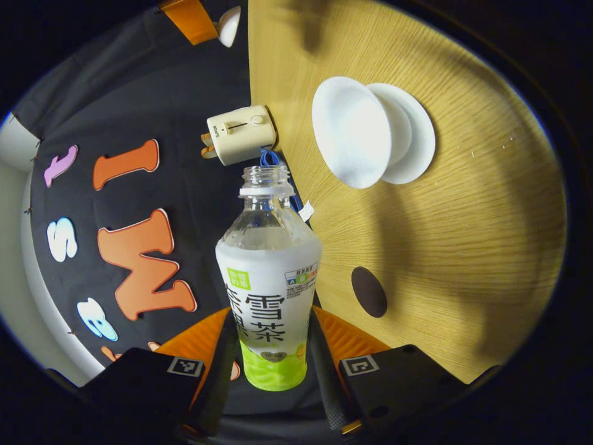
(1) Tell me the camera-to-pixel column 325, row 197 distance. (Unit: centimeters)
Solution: 34.0cm
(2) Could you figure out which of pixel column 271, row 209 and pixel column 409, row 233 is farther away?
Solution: pixel column 409, row 233
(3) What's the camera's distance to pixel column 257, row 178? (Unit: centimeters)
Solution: 9.5cm
